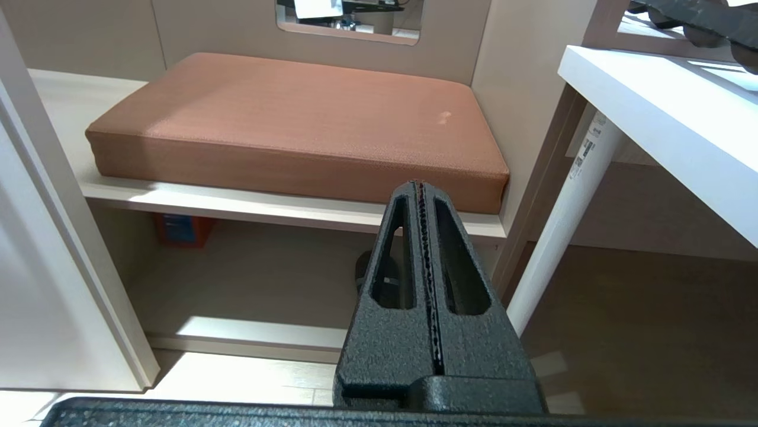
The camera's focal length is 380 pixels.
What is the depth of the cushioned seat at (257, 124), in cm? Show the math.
Physical size ≈ 64.7 cm
Edges: (110, 109), (498, 149)
Size in pixels = √((498 - 110)² + (149 - 109)²) = 390 px
Depth = focal length · physical size / size in pixels = 380 · 64.7 / 390 = 63.0 cm
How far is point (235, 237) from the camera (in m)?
1.012
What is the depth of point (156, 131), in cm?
57.6
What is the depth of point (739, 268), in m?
1.247
